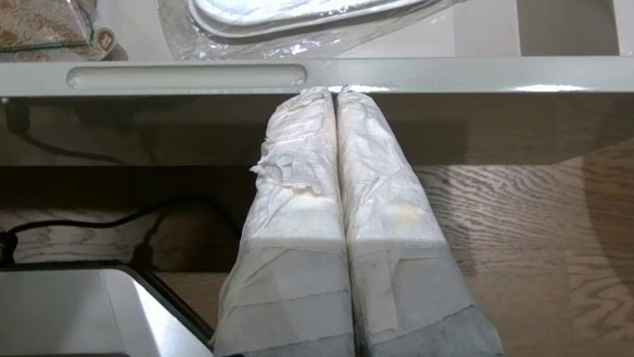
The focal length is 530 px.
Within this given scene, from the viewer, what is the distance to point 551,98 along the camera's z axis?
263mm

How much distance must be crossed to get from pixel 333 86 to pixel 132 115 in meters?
0.114

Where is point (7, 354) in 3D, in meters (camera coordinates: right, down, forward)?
(-0.342, 0.194, 0.583)

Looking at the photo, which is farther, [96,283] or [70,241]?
[70,241]

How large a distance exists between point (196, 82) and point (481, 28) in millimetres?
308

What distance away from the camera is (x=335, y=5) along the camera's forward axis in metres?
0.445

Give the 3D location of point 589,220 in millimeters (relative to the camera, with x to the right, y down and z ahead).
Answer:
(410, 61, 834)

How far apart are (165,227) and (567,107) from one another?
68.7cm

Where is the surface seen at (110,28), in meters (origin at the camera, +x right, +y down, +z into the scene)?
(-0.192, -0.139, 0.478)

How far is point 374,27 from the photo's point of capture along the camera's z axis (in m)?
0.467

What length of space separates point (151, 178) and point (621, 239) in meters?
0.730

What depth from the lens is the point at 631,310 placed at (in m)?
0.822

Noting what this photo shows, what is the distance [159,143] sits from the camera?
355 millimetres

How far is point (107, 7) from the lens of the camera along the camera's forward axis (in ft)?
1.577

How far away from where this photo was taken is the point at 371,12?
1.479ft

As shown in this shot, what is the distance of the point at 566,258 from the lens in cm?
82.7

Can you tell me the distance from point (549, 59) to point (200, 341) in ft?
1.551

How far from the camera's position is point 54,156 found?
1.312 ft

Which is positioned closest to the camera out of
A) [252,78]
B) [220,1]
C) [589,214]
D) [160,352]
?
[252,78]

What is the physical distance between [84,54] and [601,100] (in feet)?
1.297

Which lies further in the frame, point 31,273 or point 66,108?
point 31,273

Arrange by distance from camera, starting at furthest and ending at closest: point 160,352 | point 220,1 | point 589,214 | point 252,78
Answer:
point 589,214
point 160,352
point 220,1
point 252,78

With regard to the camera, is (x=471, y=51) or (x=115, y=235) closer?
(x=471, y=51)
